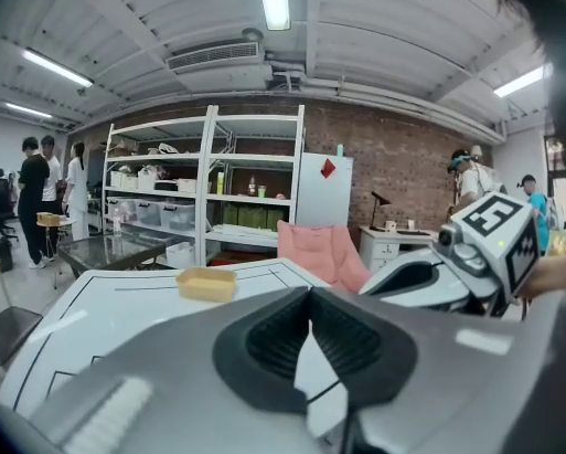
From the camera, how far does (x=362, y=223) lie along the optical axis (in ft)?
7.375

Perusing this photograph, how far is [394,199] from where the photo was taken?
6.959 ft

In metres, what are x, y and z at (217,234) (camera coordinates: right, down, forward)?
(-0.724, 0.095, 1.831)

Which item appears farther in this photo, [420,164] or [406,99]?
[420,164]

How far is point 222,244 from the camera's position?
8.121 feet

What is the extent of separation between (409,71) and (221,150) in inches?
117.06

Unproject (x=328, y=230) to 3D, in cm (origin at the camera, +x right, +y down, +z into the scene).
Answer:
(41.9, 3.6, 151.3)

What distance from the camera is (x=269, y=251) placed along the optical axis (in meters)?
2.316

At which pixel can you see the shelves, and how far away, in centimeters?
[203, 181], 171.8 centimeters

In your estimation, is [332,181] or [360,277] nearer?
[360,277]

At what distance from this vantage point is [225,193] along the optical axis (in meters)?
2.309

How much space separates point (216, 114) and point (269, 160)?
85.9 centimetres

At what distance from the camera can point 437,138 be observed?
1817 mm

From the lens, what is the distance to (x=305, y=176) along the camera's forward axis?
5.315 ft

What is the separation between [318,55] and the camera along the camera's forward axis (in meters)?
1.451

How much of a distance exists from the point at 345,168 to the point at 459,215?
160.2 cm

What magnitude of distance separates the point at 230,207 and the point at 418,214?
277.4 cm
